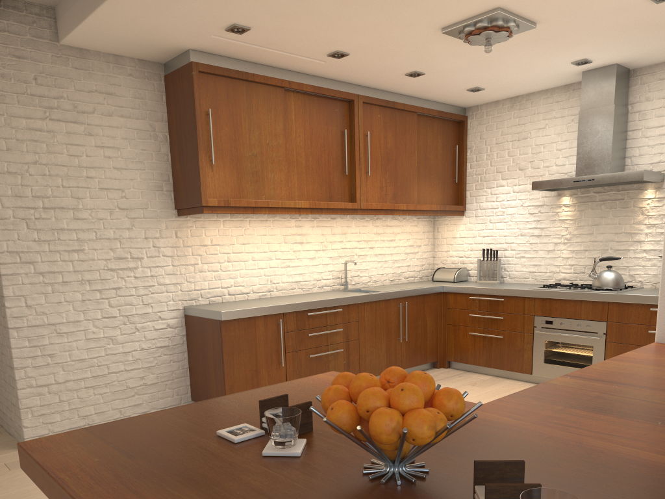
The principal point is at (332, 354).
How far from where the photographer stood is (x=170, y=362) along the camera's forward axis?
15.7ft

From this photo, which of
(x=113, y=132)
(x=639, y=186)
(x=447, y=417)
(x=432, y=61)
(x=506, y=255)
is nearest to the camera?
(x=447, y=417)

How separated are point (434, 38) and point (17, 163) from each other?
303 cm

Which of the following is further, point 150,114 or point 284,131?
point 284,131

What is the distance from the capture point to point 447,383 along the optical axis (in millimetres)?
5612

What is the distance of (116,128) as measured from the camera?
424cm

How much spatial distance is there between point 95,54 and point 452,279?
13.4 ft

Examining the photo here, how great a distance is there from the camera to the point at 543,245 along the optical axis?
5810mm

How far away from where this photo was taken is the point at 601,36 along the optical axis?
13.4 ft

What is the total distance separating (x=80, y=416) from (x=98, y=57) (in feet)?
8.68

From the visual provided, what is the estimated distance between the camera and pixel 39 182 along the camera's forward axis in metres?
3.95

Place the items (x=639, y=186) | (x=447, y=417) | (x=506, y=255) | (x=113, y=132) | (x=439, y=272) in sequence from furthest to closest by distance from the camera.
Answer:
(x=439, y=272), (x=506, y=255), (x=639, y=186), (x=113, y=132), (x=447, y=417)

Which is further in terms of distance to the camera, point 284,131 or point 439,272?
point 439,272

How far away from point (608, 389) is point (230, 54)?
3769 millimetres

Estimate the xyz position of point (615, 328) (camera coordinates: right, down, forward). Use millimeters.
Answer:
(2406, -226, 4806)

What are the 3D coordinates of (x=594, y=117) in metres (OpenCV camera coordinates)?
(2.29, -2.08, 4.95)

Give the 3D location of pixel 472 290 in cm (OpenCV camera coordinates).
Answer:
(143, -66, 581)

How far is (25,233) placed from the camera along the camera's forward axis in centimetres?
393

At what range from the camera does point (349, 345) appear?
530 centimetres

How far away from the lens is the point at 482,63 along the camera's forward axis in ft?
15.3

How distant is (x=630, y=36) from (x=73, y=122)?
407 centimetres

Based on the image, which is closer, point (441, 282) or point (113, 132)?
point (113, 132)

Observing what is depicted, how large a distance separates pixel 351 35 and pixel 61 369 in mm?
3172
